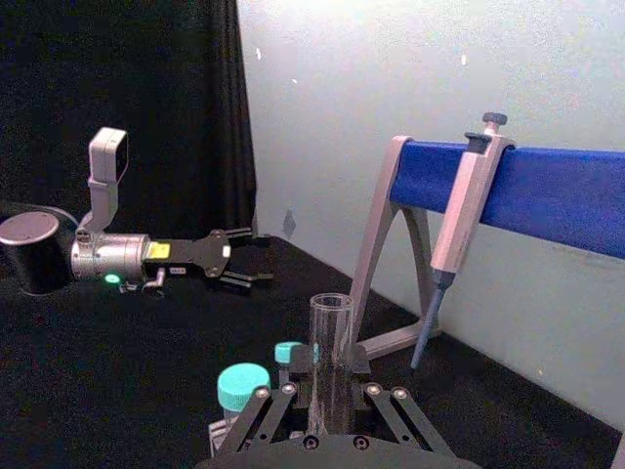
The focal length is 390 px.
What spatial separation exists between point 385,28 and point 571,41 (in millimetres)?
278

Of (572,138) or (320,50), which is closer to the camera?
(572,138)

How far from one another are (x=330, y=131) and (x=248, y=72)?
0.42 metres

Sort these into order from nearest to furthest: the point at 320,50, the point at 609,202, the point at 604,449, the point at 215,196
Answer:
the point at 609,202, the point at 604,449, the point at 320,50, the point at 215,196

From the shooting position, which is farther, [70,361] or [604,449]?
[70,361]

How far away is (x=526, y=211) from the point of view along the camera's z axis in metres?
0.30

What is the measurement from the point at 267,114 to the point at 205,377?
70.0cm

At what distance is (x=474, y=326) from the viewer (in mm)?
513

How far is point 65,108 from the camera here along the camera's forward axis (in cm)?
87.2

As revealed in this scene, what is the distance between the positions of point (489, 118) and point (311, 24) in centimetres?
54.4

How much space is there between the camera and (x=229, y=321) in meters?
0.59

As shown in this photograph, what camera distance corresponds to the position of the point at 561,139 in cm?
38.8

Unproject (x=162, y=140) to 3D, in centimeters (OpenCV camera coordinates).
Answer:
(-38.2, -24.5, 99.3)

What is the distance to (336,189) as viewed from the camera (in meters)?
0.76

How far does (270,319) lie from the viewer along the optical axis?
592 millimetres

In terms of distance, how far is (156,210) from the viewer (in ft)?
3.37

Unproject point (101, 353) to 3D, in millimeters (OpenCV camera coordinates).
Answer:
(-277, 157, 505)
